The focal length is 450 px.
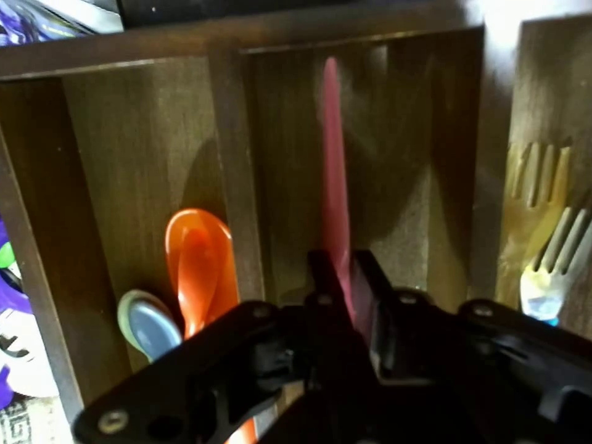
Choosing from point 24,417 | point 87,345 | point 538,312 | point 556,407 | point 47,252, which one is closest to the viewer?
point 556,407

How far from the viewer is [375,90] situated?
16.1 cm

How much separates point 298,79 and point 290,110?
0.011 m

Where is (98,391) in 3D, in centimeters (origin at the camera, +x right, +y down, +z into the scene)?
(-7.5, 6.5, 16.7)

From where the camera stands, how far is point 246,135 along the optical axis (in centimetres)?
12.5

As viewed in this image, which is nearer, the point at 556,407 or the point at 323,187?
the point at 556,407

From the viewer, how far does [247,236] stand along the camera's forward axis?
135 mm

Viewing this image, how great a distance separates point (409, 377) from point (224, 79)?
3.51 inches

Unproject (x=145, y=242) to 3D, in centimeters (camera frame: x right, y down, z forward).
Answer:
(-6.2, 0.8, 18.0)

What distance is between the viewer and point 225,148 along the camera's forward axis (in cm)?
12.6

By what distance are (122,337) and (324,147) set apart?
4.73 inches

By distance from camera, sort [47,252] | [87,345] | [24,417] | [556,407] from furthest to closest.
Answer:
[24,417]
[87,345]
[47,252]
[556,407]

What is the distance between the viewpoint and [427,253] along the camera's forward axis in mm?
184

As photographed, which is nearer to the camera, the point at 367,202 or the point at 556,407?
the point at 556,407

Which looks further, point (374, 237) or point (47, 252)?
point (374, 237)

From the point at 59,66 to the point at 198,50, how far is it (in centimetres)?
3.9

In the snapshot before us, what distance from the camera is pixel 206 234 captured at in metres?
0.167

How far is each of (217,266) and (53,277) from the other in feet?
0.185

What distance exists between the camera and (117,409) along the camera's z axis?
0.272 ft

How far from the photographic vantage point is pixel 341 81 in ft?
0.526

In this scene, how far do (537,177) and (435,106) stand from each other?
0.047 m

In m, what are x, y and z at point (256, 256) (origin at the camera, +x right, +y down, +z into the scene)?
(-0.012, 0.010, 0.137)

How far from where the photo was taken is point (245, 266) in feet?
0.454
